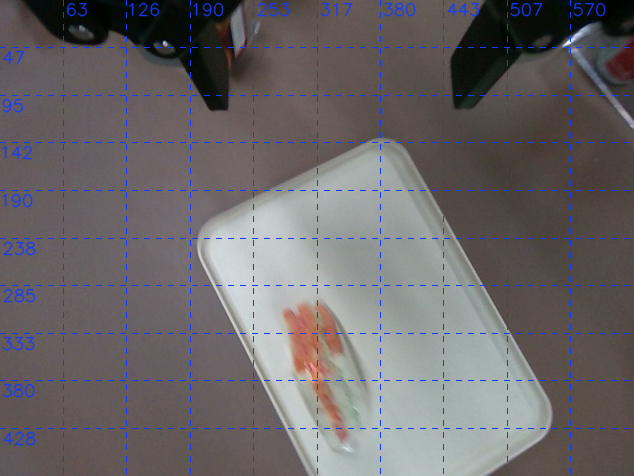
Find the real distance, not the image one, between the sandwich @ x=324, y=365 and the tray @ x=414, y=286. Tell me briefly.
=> About 136 mm.
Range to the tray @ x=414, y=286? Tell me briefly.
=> 436 mm or so.
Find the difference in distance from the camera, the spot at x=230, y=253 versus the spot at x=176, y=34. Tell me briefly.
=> That's about 338 mm.
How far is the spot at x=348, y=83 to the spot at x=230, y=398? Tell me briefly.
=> Best guess: 389 mm.
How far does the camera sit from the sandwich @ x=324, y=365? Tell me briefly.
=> Around 411 mm.
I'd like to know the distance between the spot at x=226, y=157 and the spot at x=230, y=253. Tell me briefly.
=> I'd say 113 mm.
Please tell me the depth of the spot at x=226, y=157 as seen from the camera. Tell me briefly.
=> 445 mm.
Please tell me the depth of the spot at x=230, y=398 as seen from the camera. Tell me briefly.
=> It's 409 mm away.
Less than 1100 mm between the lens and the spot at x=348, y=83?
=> yes
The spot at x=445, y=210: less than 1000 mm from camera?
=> yes
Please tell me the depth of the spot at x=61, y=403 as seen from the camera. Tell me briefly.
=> Roughly 397 mm.
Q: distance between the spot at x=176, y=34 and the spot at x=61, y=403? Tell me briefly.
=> Somewhere around 445 mm.
